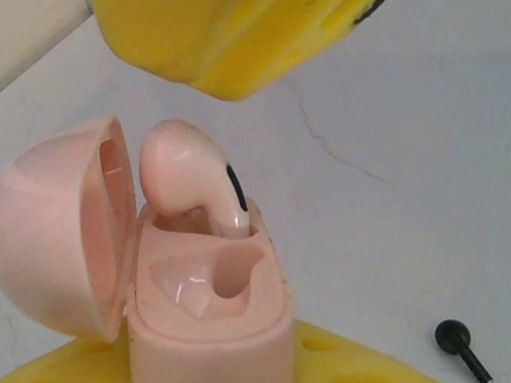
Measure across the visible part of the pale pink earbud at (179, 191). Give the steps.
Physical span ~ 1.3 cm
Endpoints: (153, 205), (229, 166)
Span in the image = sqrt((229 - 153)**2 + (205 - 166)**2) = 85 px
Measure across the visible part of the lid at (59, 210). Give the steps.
Physical span ~ 2.6 cm
Endpoints: (55, 328), (62, 133)
Span in the image = sqrt((62 - 55)**2 + (328 - 133)**2) = 195 px
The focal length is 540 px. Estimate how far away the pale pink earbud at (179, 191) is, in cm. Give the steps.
Depth = focal length * physical span / span in the image = 540 * 1.3 / 85 = 8.3 cm
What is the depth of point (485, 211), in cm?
31.7
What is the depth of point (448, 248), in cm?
30.4
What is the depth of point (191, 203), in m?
0.079
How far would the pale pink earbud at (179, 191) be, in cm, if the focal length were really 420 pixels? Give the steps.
Depth = focal length * physical span / span in the image = 420 * 1.3 / 85 = 6.4 cm
